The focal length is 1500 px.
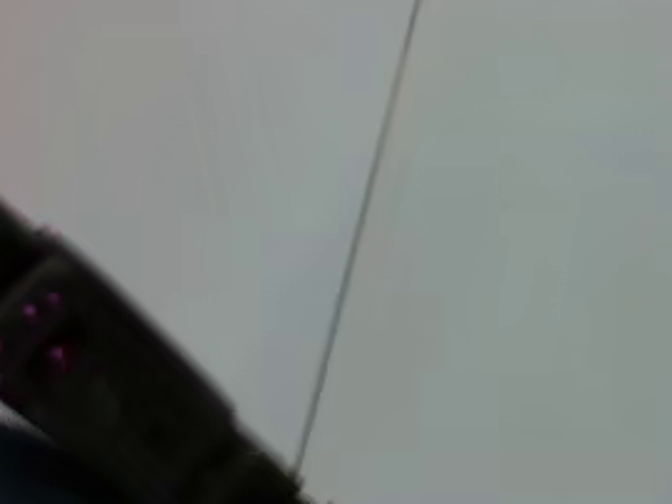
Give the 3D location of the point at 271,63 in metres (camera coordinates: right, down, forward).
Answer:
(-0.024, -0.072, 0.591)

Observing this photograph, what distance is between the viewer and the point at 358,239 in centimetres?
54.4

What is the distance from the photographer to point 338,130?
1.833 feet

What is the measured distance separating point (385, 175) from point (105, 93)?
6.94 inches

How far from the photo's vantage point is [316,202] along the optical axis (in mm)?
562

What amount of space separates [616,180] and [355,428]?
0.134 m

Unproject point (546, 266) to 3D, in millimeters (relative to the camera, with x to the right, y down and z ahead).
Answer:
(67, 5, 478)

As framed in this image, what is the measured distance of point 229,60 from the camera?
2.000ft

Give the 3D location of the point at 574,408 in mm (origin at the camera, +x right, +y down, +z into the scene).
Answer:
(74, 49, 460)

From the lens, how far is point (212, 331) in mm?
591

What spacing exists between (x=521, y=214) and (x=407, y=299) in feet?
0.184

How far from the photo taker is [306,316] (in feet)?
1.826

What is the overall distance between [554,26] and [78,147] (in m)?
0.261

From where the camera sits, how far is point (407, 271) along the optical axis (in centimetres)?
52.3

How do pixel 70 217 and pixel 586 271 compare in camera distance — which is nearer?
pixel 586 271

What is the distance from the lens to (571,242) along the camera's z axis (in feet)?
1.550

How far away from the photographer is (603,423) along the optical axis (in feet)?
1.478

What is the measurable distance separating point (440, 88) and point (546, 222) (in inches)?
2.84

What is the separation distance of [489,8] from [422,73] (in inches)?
1.39

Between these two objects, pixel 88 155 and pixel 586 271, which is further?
pixel 88 155
